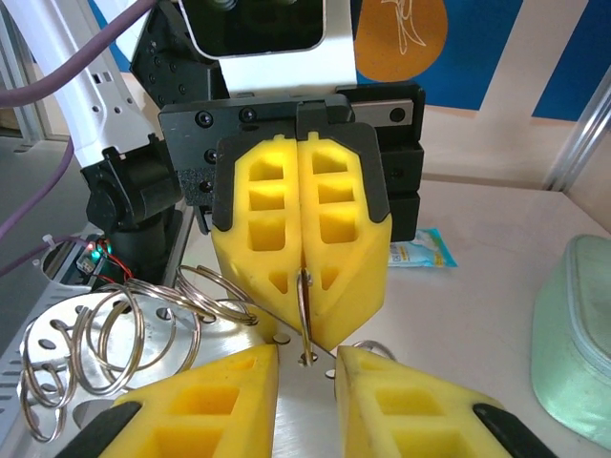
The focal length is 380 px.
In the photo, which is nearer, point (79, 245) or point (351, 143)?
point (351, 143)

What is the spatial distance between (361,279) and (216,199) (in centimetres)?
4.7

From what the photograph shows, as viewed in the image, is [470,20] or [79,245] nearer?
[79,245]

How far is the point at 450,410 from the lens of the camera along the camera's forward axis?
0.205 feet

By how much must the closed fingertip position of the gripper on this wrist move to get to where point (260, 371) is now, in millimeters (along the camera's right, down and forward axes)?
(-10, -5, -19)

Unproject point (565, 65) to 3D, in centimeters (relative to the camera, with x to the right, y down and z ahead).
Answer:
(46.6, -29.1, 66.0)

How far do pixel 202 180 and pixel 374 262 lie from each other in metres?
0.085

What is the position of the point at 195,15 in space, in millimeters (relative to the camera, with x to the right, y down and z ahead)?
(-32, -63, 110)

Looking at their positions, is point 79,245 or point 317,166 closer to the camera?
point 317,166

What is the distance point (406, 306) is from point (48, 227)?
461mm

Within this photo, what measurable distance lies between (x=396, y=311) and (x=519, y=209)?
0.396 meters

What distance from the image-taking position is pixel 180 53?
0.228 meters

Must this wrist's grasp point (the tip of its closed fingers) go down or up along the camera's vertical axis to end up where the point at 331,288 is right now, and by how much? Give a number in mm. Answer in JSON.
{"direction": "up", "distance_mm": 19}

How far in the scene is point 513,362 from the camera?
1.319 ft

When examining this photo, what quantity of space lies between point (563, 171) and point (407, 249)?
0.509m

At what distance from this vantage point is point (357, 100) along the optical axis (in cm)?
14.9

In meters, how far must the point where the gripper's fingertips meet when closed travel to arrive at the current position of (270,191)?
0.049

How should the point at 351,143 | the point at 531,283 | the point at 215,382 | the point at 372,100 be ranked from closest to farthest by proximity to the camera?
the point at 215,382 → the point at 351,143 → the point at 372,100 → the point at 531,283

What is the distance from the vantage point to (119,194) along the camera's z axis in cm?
34.9

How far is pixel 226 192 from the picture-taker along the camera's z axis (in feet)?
0.364

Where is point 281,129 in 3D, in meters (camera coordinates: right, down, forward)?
(-0.008, -0.034, 0.129)

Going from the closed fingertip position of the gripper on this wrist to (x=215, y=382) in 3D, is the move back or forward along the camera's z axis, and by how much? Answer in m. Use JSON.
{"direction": "back", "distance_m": 0.023}

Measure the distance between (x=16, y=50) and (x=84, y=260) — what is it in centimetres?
42.3

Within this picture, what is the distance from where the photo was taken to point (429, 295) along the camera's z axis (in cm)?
46.8

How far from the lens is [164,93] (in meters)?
0.240

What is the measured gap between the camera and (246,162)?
0.116 meters

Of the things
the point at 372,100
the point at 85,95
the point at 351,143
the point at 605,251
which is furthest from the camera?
the point at 605,251
